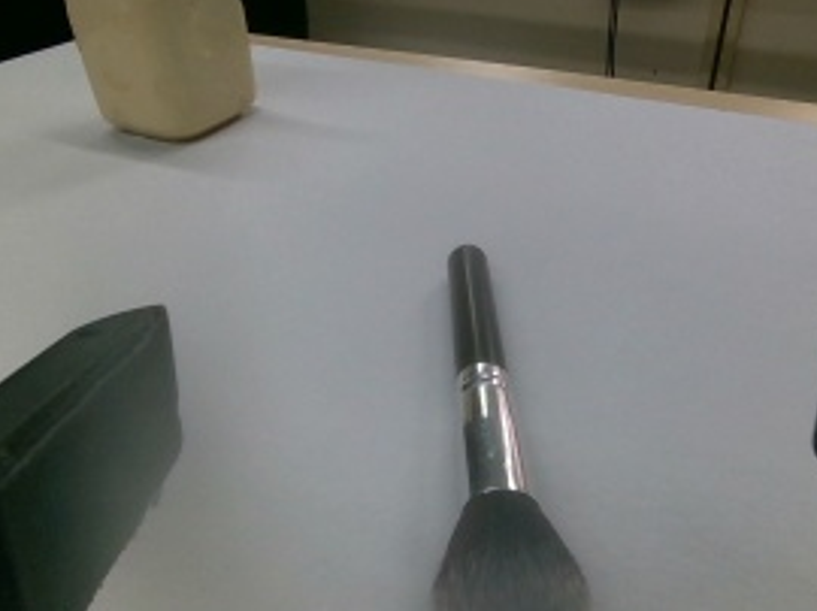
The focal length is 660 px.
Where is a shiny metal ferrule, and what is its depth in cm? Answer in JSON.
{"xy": [494, 470], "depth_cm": 17.4}
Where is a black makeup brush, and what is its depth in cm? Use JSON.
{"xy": [509, 588], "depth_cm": 14.2}
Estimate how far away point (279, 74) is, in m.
0.519
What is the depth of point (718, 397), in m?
0.213
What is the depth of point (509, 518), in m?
0.153
